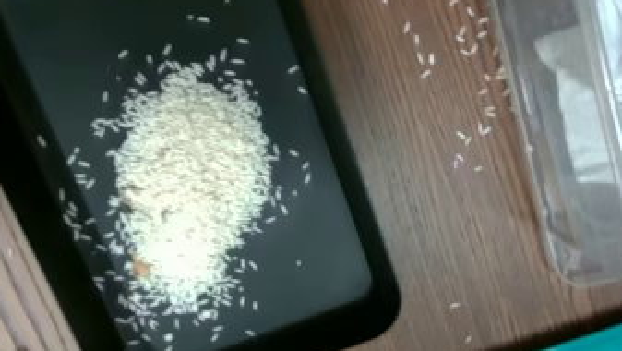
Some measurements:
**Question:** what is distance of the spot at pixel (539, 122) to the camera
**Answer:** approximately 37.7 centimeters

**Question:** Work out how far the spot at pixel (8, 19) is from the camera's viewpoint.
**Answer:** approximately 34.4 centimeters

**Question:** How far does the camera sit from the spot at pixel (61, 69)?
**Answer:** approximately 35.2 centimeters

